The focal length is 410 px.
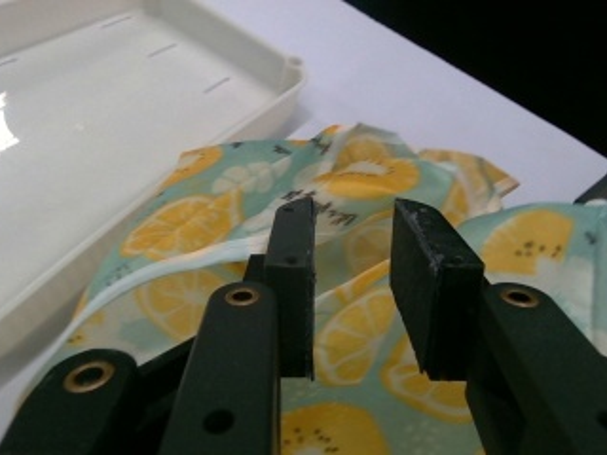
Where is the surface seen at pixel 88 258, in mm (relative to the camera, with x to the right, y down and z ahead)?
(-114, 17, 221)

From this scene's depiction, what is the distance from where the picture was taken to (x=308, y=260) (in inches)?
3.21

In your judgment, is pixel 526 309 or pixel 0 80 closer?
pixel 526 309

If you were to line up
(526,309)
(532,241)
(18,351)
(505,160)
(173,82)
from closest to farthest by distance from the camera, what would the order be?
(526,309)
(532,241)
(18,351)
(173,82)
(505,160)

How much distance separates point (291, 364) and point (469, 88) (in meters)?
0.48

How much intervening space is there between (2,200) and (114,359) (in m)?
0.25

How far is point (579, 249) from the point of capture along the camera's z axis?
0.13m

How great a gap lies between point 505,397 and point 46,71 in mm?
383

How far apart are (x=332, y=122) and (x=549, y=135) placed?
265 millimetres

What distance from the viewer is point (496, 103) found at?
47.0 centimetres

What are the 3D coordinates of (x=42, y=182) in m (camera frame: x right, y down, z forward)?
(-0.170, -0.029, 0.271)

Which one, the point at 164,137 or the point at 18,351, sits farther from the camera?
the point at 164,137

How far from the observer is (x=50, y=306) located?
216 millimetres

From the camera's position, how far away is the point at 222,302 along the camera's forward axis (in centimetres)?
7.2

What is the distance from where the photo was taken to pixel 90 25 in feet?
1.22

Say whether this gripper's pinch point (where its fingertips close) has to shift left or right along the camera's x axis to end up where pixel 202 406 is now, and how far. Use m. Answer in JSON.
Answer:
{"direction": "left", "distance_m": 0.025}

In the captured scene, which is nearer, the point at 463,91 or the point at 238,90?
the point at 238,90

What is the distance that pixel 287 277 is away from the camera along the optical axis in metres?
0.08

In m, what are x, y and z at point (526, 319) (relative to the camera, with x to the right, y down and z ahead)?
(0.037, 0.015, 0.068)

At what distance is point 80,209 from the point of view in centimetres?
26.6

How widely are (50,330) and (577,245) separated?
248 mm

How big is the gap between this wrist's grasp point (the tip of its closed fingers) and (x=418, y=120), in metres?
0.34

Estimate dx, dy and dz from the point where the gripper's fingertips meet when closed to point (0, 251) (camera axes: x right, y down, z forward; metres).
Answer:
(-0.186, 0.012, 0.127)

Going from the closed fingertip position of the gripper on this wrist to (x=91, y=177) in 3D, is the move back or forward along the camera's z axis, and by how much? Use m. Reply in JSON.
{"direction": "forward", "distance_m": 0.171}

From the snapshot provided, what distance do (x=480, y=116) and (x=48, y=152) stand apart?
0.41 meters

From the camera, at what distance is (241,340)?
0.06 meters

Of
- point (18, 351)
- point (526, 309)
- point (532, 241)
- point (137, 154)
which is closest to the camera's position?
point (526, 309)
